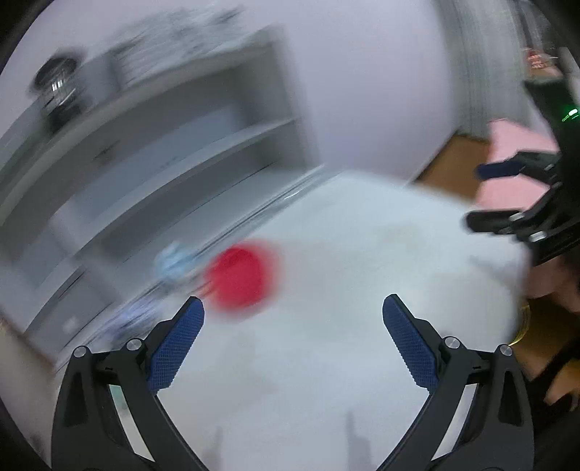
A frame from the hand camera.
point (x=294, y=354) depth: 0.194 m
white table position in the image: (x=325, y=344)
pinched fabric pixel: Not in the image
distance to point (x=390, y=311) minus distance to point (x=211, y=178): -0.387 m
